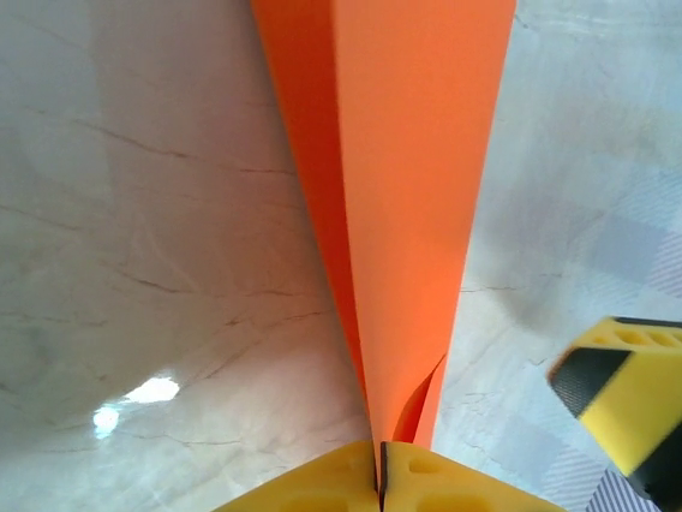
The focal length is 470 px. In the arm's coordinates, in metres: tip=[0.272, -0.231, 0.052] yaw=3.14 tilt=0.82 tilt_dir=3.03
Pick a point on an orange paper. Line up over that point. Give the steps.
Orange paper: pixel (408, 216)
Going straight down, the gripper lands at: (272, 386)
Gap right in the picture ≈ 0.046 m
Gap up in the picture ≈ 0.030 m
Picture right, in the arm's axes = (cos(yaw), sin(yaw)) = (cos(3.14), sin(3.14)) = (-1.000, 0.002)
Picture up, in the arm's axes = (-sin(yaw), cos(yaw)) = (-0.002, -1.000)
Move = gap right × picture right + gap up × picture up = 0.046 × (-1.000, 0.002) + 0.030 × (-0.002, -1.000) = (-0.046, -0.030) m
Goal = tip + move = (0.272, -0.231) + (-0.046, -0.030) = (0.226, -0.261) m
Distance to move = √((-0.046)² + (-0.030)²) = 0.055 m
Lined up already (within 0.02 m)? 0.055 ≥ 0.02, so no
